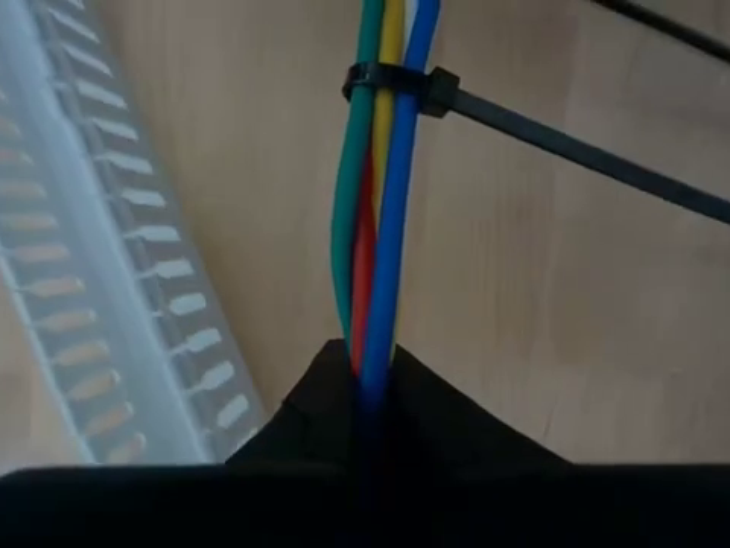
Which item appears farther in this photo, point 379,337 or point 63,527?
point 379,337

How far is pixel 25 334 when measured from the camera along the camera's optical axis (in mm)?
218

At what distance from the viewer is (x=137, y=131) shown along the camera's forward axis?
19.2cm

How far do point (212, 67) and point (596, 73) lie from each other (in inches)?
5.53

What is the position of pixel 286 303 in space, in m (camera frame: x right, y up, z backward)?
(-0.032, -0.012, -0.194)

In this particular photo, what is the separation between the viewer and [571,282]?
6.87 inches

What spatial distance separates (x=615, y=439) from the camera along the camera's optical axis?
0.175m

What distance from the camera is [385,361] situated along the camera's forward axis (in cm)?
9.0

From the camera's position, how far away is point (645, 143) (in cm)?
16.7

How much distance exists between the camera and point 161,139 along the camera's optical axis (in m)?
0.199

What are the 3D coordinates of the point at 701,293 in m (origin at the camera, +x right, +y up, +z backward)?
(0.108, -0.006, -0.167)

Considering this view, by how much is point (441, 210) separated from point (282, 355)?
0.084m

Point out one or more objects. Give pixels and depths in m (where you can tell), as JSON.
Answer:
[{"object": "cables", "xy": [373, 195]}, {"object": "black ziptie", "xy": [397, 84], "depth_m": 0.091}]

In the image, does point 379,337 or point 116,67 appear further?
point 116,67

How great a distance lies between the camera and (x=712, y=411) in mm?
167

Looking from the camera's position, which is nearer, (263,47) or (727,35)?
(727,35)

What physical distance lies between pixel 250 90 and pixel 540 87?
0.349 ft

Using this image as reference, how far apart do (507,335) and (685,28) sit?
0.111 metres
